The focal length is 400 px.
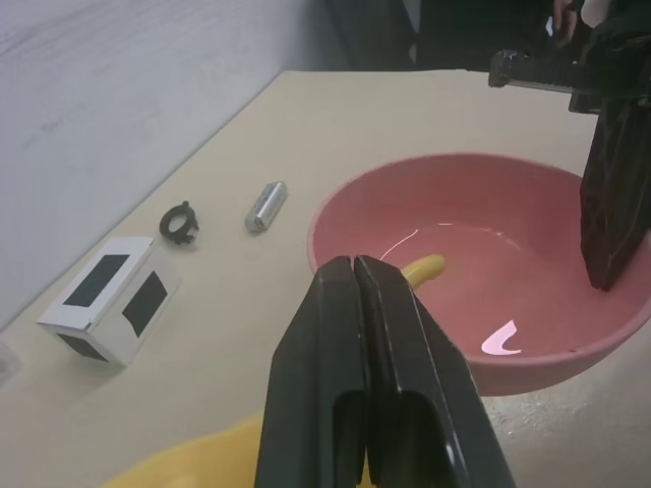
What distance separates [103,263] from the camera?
38.4 centimetres

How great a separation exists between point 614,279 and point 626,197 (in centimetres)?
3.5

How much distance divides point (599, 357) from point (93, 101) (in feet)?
2.002

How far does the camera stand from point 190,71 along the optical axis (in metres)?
0.657

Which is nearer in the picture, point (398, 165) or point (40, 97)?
point (398, 165)

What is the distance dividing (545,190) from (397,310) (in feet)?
0.575

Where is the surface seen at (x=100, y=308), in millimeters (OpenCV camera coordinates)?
(-191, 54, 339)

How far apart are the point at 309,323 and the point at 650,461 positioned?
0.265 m

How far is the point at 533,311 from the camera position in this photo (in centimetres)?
19.0

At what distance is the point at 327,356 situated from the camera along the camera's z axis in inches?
2.45

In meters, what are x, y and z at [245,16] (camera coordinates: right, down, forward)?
(-0.146, -0.423, 0.732)

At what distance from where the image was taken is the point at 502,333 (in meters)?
0.188

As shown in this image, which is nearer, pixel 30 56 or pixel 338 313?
pixel 338 313

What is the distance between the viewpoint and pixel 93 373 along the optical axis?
1.188ft

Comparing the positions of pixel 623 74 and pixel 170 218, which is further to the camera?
pixel 170 218

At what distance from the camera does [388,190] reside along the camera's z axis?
9.12 inches

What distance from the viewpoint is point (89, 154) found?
533 millimetres
